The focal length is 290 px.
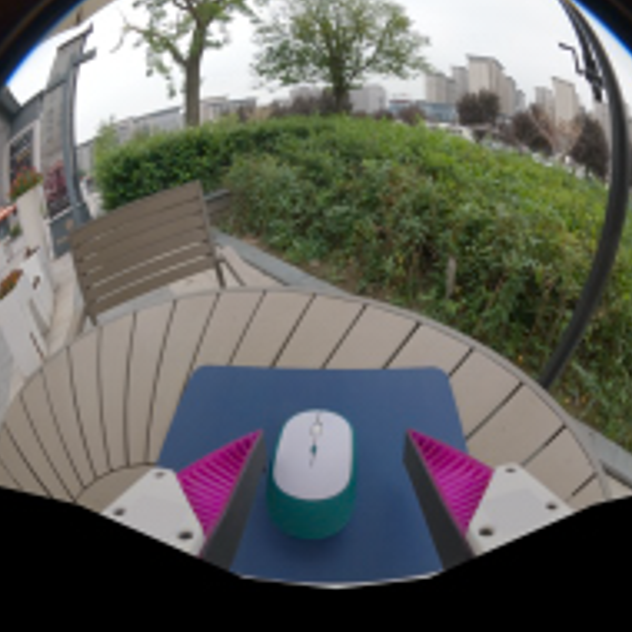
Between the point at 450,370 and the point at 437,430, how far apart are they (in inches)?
3.03

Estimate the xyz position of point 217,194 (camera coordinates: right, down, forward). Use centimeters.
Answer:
(-93.7, -114.2, 246.8)

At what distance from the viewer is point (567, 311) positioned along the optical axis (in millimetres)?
859

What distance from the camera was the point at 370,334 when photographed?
322 mm

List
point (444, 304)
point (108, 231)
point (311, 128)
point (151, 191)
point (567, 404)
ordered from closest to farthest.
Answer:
point (108, 231) < point (567, 404) < point (444, 304) < point (151, 191) < point (311, 128)

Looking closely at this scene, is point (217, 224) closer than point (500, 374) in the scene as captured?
No

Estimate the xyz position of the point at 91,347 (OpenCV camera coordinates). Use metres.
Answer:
(-0.336, 0.043, 0.331)

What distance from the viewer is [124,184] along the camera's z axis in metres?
2.207

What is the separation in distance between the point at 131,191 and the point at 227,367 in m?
3.006

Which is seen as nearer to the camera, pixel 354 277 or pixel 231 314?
pixel 231 314

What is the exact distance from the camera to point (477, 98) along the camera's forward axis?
2.942 m

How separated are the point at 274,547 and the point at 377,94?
6.041 meters

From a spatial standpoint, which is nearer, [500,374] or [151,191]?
[500,374]

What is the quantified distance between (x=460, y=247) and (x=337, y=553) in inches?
56.48

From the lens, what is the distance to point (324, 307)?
0.367 metres

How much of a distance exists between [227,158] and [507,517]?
11.504ft

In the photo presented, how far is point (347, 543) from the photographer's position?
14.8 centimetres

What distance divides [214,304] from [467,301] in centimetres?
124.5

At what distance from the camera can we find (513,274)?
101.8 cm

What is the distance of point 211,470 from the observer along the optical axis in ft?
0.334

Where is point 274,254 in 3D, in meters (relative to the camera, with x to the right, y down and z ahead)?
(-0.314, -0.461, 2.137)

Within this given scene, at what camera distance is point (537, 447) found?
18.0cm

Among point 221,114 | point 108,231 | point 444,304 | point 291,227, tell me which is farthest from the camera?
point 221,114
